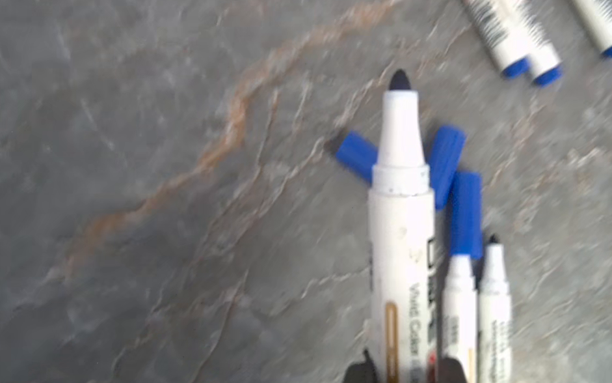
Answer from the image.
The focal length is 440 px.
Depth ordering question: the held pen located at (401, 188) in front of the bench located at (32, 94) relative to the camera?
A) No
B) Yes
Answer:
B
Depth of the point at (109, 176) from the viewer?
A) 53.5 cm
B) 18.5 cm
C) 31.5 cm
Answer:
B
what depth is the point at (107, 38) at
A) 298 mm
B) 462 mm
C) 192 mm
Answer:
C
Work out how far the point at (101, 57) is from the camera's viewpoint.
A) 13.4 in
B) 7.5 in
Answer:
B
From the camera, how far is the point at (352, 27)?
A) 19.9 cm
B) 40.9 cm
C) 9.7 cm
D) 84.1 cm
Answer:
A
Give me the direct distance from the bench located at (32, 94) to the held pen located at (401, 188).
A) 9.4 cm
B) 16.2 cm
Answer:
B
